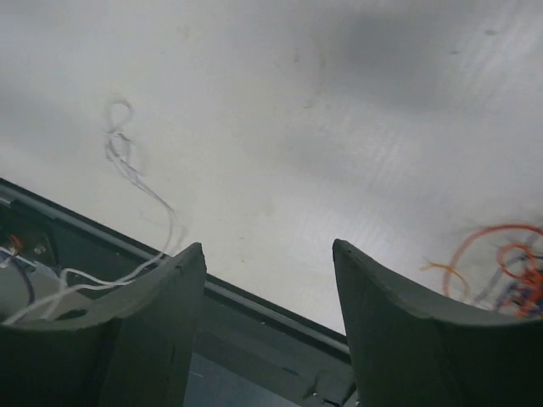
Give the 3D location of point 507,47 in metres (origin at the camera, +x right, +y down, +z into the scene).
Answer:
(0.117, -0.080, 0.163)

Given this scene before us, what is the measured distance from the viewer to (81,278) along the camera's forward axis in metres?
0.453

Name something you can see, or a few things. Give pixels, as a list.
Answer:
- white cable [128,165]

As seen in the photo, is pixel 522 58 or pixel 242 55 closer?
pixel 522 58

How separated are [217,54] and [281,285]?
0.209 m

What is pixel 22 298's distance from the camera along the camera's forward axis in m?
0.584

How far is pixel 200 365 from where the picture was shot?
466 mm

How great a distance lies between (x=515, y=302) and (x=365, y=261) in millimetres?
196

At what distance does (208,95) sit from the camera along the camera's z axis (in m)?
0.237

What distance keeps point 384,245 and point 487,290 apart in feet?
0.262

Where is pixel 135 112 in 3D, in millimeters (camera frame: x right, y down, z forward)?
(-112, -78, 269)

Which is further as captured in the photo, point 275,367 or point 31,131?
point 275,367

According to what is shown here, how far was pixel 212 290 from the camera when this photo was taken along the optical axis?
36.8 centimetres

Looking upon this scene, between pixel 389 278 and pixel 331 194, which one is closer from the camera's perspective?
pixel 389 278

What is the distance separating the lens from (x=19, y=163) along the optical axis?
367mm

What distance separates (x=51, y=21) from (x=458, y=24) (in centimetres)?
28.1

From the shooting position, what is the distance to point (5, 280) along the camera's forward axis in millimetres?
569

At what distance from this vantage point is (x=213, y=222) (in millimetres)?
306
